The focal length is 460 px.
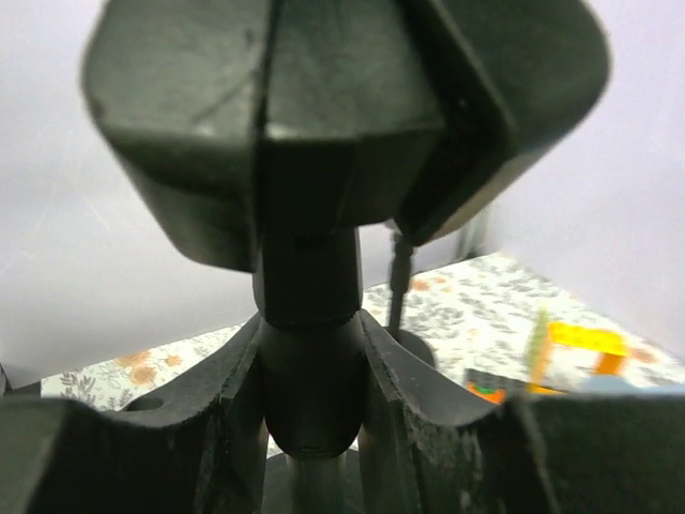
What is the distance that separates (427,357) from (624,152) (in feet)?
1.16

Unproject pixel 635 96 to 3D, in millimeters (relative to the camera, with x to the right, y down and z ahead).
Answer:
(345, -189, 566)

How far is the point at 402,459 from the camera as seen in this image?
0.06m

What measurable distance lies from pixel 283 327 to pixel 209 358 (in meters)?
0.02

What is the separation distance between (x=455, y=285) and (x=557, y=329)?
0.870ft

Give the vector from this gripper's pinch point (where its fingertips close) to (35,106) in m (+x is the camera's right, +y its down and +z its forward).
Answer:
(-0.287, -0.166, 0.279)

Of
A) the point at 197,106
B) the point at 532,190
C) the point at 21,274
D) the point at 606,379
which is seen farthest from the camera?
the point at 532,190

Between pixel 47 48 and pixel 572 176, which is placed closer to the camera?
pixel 47 48

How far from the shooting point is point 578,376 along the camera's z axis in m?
0.46

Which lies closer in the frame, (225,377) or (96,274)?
(225,377)

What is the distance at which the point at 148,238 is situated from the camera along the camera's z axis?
1.788ft

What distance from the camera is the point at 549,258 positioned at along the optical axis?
725 mm

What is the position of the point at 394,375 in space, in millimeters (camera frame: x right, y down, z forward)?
(10, 23, 89)

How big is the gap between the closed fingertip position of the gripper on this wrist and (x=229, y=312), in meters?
0.53

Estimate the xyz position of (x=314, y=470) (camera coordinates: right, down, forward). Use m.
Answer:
(-0.007, 0.054, 0.116)

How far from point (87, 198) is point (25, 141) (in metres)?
0.08

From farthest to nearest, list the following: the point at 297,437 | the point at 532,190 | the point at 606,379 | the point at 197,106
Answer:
the point at 532,190
the point at 606,379
the point at 297,437
the point at 197,106

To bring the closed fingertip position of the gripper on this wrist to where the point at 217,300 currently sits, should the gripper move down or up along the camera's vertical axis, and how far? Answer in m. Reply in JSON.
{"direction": "down", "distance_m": 0.040}

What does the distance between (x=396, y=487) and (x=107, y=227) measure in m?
0.53

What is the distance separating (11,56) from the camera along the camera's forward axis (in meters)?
0.40

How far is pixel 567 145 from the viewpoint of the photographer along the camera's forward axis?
653 mm

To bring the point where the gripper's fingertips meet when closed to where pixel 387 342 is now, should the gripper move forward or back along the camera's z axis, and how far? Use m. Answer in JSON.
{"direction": "back", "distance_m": 0.039}

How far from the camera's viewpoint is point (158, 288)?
1.902ft

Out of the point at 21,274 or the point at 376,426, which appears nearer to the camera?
the point at 376,426

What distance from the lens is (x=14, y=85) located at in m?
0.41

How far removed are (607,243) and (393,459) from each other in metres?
0.67

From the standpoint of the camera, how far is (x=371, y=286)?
2.461ft
